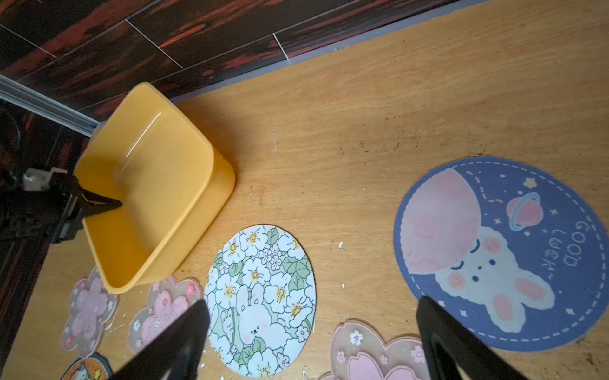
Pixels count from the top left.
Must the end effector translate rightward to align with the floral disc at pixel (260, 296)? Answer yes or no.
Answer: no
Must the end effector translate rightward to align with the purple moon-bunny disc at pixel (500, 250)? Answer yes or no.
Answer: yes
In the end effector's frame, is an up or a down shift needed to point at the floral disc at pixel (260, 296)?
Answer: down
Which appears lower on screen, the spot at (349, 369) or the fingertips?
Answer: the spot at (349, 369)
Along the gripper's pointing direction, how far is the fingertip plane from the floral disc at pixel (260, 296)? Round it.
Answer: 14 centimetres
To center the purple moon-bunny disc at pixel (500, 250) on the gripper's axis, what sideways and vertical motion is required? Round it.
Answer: 19 centimetres to the right and 6 centimetres down
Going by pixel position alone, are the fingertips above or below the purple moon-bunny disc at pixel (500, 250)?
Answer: below
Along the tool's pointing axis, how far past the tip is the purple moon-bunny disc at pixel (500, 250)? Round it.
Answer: 10 centimetres
